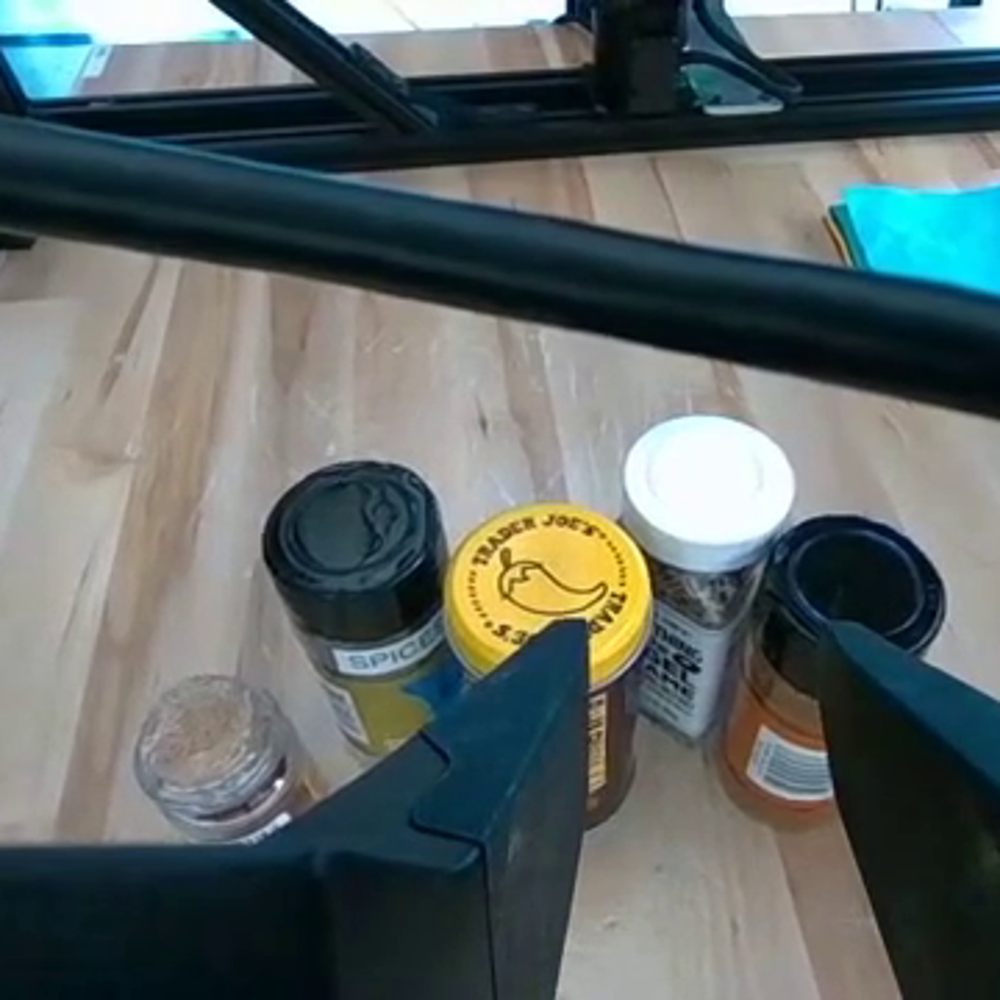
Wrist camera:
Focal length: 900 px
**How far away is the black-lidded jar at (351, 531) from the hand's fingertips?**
13.7 cm

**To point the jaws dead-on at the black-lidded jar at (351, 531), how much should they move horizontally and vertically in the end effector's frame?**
left: 7.8 cm; down: 2.8 cm

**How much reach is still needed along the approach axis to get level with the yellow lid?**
10.0 cm

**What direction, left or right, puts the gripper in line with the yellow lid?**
left

